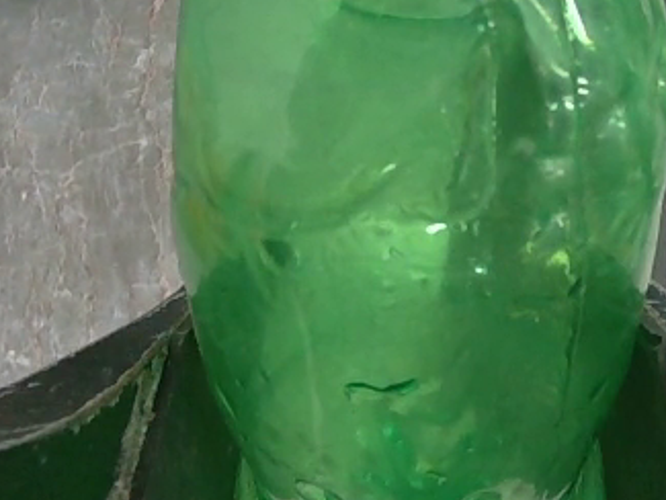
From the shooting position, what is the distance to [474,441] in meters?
0.094

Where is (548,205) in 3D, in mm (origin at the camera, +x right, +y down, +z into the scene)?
(22, -4, 80)

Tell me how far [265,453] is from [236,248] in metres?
0.031

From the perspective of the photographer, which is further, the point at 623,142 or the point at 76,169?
the point at 76,169

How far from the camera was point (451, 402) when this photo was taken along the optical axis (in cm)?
9.0

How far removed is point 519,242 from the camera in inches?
3.21

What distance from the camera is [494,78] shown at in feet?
0.239

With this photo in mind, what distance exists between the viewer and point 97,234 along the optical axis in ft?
1.253

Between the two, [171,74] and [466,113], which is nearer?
[466,113]

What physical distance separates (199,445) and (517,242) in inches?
2.02

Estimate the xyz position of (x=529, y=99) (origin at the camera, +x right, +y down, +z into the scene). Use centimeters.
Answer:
(1.9, -1.4, 7.4)

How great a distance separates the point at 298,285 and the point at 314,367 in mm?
11

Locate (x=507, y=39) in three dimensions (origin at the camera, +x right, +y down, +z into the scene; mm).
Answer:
(16, -20, 72)

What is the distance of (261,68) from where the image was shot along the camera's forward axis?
0.252 feet

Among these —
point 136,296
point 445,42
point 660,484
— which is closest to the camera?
point 445,42

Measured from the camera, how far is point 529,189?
7.9 cm

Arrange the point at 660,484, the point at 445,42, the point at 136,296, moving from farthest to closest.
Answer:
the point at 136,296 > the point at 660,484 > the point at 445,42

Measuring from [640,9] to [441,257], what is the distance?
3.4cm

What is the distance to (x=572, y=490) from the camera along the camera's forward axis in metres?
0.110

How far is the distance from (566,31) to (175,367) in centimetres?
5.9

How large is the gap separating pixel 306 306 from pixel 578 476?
5.1 centimetres

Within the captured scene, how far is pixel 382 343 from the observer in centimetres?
8.6

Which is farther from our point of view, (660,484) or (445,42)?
(660,484)
